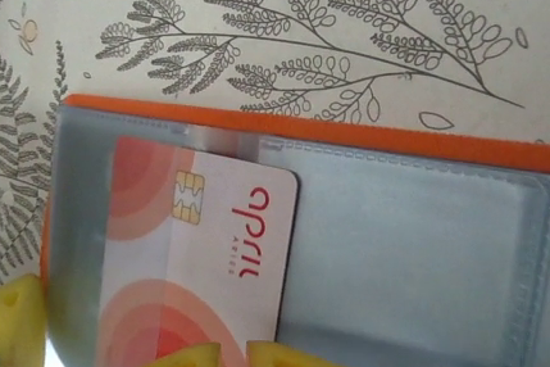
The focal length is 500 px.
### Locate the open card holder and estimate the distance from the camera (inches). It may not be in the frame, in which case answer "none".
328,121, 4.3 in

